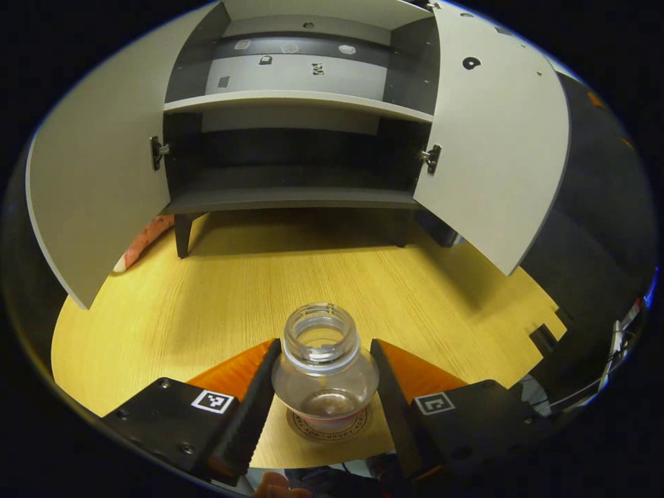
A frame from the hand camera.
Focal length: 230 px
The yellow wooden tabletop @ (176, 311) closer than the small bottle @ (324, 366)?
No.
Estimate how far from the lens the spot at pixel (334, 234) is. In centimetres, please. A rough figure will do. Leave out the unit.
47
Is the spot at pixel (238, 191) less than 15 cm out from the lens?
No.
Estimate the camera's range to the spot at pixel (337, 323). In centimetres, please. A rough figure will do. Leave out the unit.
10
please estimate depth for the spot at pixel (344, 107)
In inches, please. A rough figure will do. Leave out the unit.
14
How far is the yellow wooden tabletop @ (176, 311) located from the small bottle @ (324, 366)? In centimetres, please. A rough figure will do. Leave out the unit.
29
